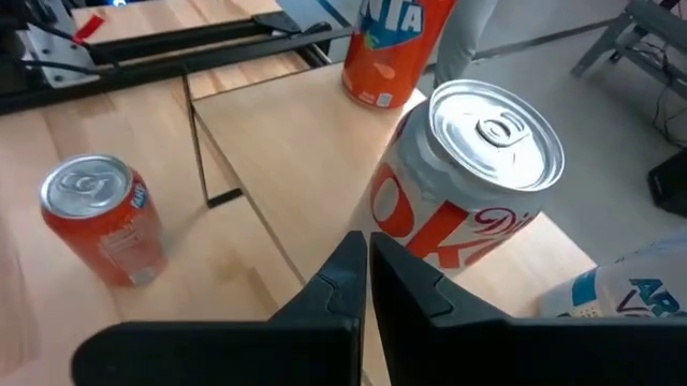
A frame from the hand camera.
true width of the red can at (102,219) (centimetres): 6.6
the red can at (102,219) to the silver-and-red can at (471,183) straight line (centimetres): 23.1
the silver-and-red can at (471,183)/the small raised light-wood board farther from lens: small raised light-wood board
